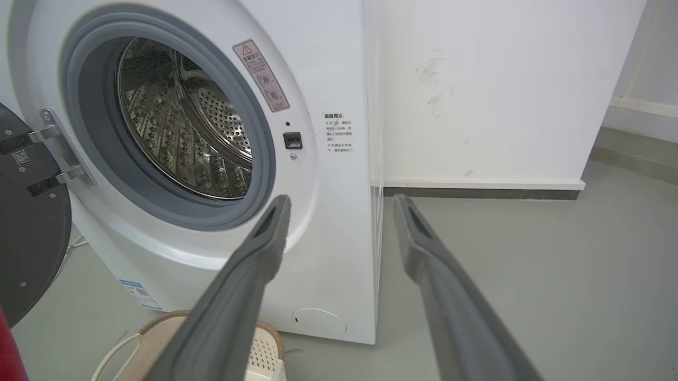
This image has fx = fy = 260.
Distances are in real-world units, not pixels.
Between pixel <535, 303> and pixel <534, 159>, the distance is 47.9 cm.
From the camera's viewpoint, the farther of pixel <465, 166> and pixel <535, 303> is pixel <465, 166>.
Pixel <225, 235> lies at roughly 46.6 cm from the camera.
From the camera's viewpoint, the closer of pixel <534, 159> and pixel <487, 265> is pixel <487, 265>.
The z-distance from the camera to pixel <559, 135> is 78.7 cm.
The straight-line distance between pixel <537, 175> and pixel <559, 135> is 14.7 cm.
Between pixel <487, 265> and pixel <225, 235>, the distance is 67.3 cm.
